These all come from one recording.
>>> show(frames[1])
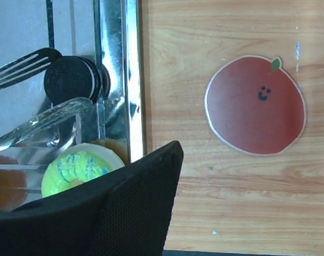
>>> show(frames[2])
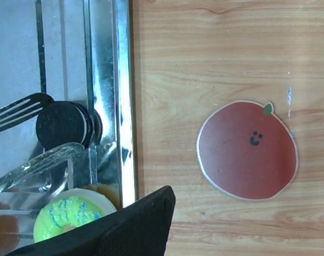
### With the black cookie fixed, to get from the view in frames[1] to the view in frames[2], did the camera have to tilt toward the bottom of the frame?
No.

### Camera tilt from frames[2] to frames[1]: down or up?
Down.

